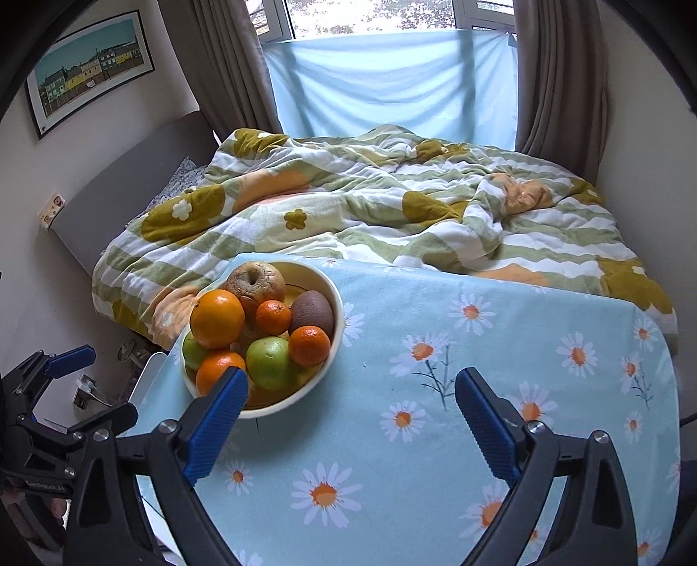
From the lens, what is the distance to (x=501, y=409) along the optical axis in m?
0.078

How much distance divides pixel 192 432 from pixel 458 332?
263mm

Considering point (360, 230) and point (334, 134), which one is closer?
point (360, 230)

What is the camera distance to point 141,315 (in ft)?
2.226

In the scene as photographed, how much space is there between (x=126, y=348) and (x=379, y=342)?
1262mm

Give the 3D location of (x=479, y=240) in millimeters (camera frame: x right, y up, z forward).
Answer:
(283, 123, 522)

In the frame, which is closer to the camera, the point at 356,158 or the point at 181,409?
the point at 181,409

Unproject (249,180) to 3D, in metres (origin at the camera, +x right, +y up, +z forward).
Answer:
(-0.328, 0.390, 0.781)

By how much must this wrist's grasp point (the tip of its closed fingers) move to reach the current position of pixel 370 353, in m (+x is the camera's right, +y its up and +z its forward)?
(0.021, -0.021, 0.144)

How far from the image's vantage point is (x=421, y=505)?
171 mm

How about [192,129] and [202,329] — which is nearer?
[202,329]

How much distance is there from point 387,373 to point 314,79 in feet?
5.011

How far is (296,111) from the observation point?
49.79 inches

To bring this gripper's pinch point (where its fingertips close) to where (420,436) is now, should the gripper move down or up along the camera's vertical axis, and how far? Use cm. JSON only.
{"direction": "down", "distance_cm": 8.8}

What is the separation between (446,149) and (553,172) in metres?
0.475

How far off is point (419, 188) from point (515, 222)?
320mm

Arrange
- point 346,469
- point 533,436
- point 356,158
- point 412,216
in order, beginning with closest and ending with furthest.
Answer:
1. point 533,436
2. point 346,469
3. point 412,216
4. point 356,158

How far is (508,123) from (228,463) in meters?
1.643

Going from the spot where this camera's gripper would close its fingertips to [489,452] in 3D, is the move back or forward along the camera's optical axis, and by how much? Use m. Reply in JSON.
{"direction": "back", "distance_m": 0.055}

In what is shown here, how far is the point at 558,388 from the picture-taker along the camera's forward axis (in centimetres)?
20.3

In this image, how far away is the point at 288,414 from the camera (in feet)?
0.802

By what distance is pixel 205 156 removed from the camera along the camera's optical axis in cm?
123.3

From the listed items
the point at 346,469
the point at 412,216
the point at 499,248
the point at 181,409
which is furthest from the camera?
the point at 412,216

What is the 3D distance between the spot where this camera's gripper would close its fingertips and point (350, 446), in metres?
0.132

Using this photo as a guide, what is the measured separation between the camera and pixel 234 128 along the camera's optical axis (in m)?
1.195

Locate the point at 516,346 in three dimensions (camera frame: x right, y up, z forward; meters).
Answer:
(0.180, -0.053, 0.244)

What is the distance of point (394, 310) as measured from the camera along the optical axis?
0.302 m
